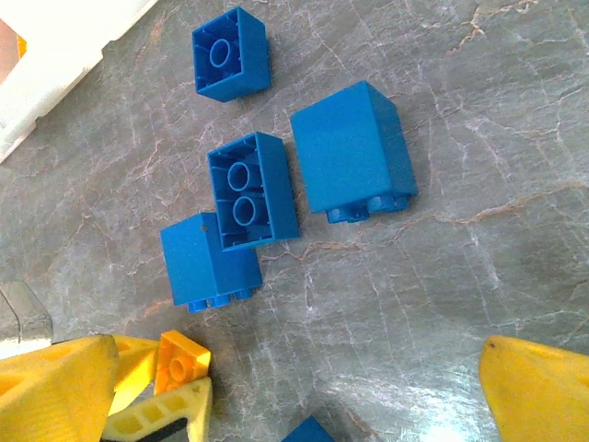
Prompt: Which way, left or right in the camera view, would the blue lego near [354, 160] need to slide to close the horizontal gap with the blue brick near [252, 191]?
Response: left

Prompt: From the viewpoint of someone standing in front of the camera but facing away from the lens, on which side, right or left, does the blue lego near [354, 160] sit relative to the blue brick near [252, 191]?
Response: right

